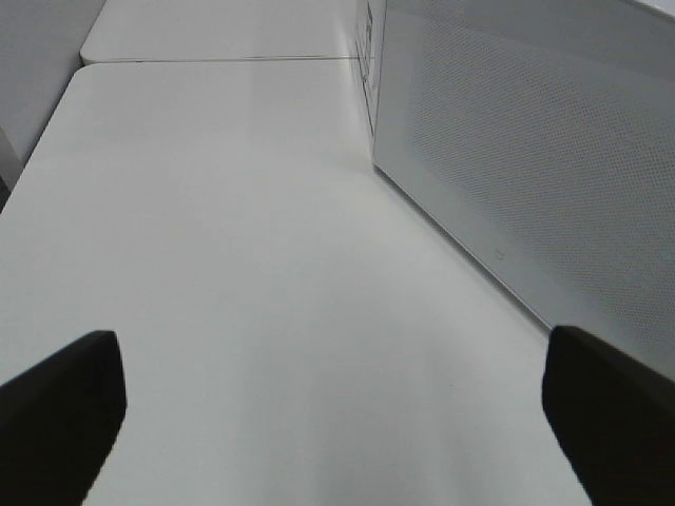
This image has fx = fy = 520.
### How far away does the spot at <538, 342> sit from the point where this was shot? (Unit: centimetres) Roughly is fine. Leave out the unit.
37

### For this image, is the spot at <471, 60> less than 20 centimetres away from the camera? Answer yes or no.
No.

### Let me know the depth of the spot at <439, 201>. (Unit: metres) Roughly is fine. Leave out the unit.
0.43

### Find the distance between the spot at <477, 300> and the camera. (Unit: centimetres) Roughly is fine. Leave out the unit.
40

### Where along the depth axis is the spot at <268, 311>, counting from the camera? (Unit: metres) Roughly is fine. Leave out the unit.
0.40

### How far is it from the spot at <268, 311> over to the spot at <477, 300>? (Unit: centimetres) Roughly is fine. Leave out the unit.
16

